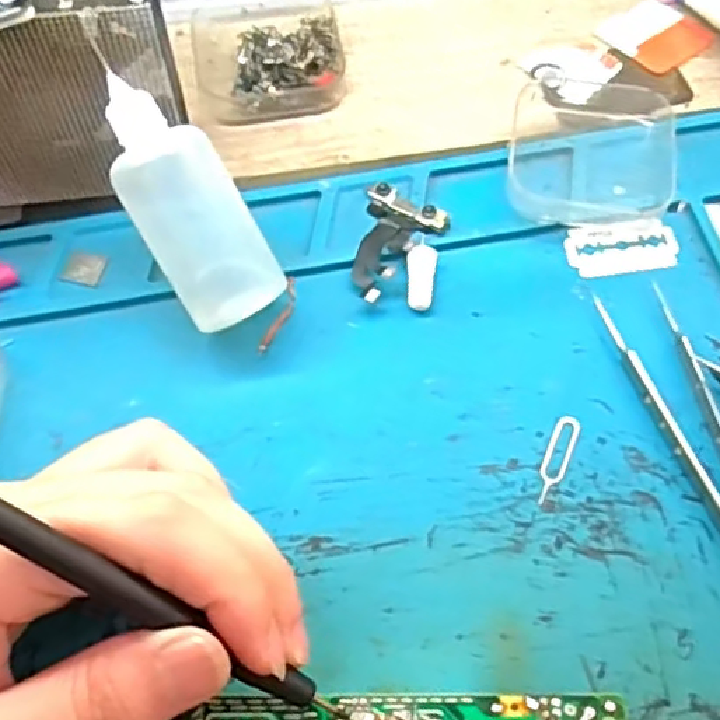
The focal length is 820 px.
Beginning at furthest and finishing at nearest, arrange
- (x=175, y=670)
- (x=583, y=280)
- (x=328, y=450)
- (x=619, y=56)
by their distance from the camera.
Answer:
(x=619, y=56) > (x=583, y=280) > (x=328, y=450) > (x=175, y=670)

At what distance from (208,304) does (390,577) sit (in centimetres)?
11.0

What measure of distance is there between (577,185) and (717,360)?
0.089 metres

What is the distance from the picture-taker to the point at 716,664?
0.793 ft

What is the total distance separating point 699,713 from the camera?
0.775 feet

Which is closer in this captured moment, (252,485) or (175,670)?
(175,670)

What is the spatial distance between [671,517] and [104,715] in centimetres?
18.0

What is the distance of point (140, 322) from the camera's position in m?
0.299

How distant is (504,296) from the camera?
0.993ft

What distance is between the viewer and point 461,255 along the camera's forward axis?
0.309 m

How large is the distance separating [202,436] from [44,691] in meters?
0.115

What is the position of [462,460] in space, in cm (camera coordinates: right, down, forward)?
(3.5, 3.4, 27.5)

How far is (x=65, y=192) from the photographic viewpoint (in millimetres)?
322

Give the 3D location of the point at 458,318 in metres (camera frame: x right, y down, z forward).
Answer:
(0.036, -0.015, 0.300)

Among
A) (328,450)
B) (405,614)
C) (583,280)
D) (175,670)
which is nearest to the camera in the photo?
(175,670)

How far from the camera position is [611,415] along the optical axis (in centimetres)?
28.0

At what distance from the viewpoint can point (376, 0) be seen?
379 mm

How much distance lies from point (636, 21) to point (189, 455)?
28.9 centimetres

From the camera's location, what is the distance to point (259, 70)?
344mm

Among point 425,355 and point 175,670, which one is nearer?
point 175,670

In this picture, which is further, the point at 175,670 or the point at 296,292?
the point at 296,292

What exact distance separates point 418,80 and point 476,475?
18.6 cm

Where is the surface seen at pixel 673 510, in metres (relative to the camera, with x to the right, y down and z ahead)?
(0.102, 0.049, 0.264)
